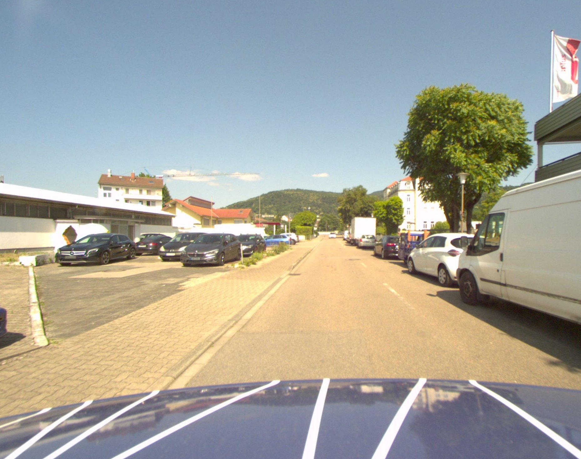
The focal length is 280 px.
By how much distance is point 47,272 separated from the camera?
13033mm

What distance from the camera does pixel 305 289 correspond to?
8.67 meters

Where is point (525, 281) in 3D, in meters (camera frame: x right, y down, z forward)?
(3.53, 0.77, 3.81)

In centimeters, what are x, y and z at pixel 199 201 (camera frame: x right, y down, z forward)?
(-1927, -608, 6564)

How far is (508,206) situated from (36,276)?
15324mm

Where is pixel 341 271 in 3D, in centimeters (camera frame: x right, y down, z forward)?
(228, 185, 1219)

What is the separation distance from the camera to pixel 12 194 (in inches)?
758

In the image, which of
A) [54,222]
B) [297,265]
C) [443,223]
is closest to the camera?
[297,265]

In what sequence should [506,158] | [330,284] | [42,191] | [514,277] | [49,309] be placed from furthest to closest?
[42,191]
[506,158]
[330,284]
[49,309]
[514,277]

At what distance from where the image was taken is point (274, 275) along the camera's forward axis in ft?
37.6

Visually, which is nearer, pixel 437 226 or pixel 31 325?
pixel 31 325

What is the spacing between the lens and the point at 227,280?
10035mm

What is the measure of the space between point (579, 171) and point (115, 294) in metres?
20.4

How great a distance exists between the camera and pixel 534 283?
364 centimetres

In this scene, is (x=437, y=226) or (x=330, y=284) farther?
(x=437, y=226)

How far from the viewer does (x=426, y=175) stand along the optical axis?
18.1 m

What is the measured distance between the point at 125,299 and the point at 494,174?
62.8 feet

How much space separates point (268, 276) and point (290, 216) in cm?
1413

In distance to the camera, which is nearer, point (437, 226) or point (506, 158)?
point (506, 158)

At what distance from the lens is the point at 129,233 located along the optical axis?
2447 centimetres

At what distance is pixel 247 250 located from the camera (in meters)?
18.4

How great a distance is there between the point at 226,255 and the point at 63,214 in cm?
1501

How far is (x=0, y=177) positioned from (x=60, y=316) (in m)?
88.1
